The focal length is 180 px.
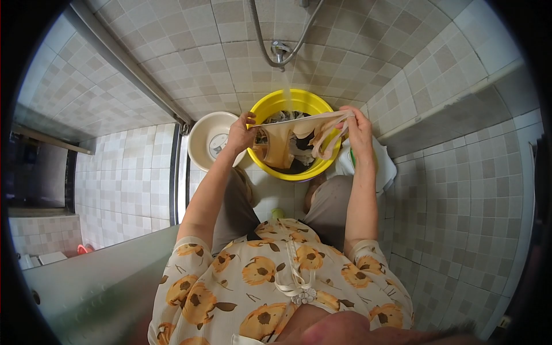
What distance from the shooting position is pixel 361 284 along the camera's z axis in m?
0.240

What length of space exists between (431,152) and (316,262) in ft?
2.897

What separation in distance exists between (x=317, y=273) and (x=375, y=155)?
0.518 metres

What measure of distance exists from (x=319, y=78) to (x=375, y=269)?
63.2cm

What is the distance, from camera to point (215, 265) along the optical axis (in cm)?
27.5

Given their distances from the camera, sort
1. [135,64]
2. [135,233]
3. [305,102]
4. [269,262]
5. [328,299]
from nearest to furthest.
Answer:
[328,299]
[269,262]
[135,64]
[305,102]
[135,233]

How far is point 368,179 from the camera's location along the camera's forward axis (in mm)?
359

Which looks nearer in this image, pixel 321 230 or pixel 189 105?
pixel 321 230

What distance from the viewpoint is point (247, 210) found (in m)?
0.543

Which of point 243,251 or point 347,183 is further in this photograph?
point 347,183

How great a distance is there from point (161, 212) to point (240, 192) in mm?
668

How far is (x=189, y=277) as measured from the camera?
215 millimetres

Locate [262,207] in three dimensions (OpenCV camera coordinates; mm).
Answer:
(-85, 150, 925)

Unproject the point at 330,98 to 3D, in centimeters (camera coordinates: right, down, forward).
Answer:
(23.8, -37.2, 72.6)

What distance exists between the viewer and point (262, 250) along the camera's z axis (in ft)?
1.086

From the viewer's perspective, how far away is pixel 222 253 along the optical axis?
32.7cm

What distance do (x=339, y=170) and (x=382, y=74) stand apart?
1.439ft

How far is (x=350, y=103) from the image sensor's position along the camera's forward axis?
0.747 meters

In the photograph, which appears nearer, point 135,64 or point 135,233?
point 135,64

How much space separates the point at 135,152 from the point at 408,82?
147.7 cm

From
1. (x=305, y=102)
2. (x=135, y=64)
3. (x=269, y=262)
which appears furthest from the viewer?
(x=305, y=102)

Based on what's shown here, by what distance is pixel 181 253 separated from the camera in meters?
0.256

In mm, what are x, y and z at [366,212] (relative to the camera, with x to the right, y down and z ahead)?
(205, 78, 372)
